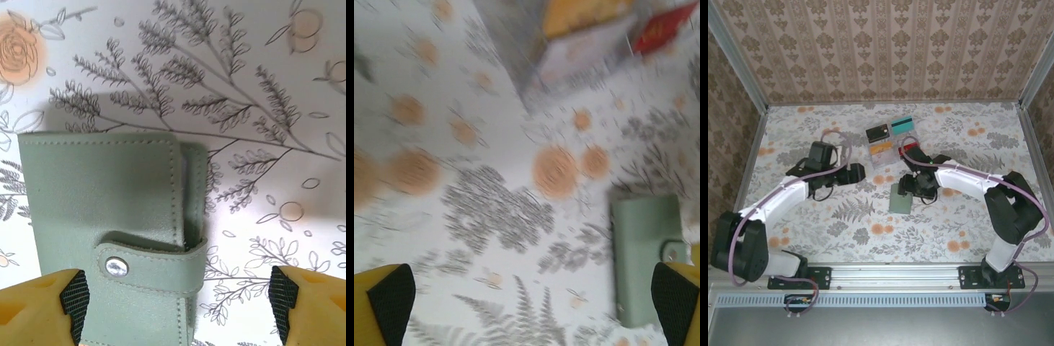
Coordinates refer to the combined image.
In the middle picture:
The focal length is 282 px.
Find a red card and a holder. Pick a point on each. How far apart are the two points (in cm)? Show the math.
Red card: at (662, 25), depth ≈ 24.9 cm
Holder: at (646, 252), depth ≈ 23.4 cm
Offset in the image plane ≈ 20.0 cm
Depth offset = 24.9 - 23.4 = 1.5 cm
Straight-line distance = √(offset in the image plane² + depth offset²) = √(20.0² + 1.5²) = 20.1 cm
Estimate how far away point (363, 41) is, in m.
0.17
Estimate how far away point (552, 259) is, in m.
0.22
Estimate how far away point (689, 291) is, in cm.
7.3
